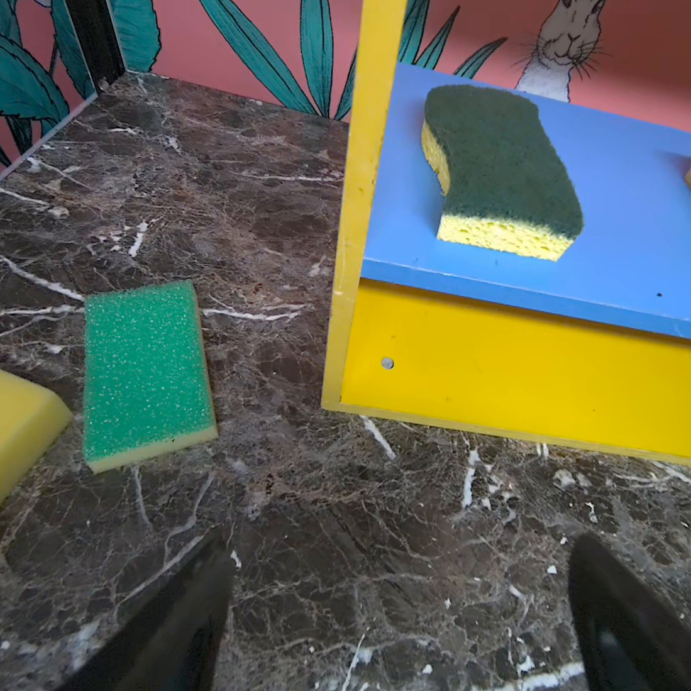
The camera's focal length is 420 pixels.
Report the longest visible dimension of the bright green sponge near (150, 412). ~4.5 in
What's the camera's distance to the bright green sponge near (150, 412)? ~10.2 in
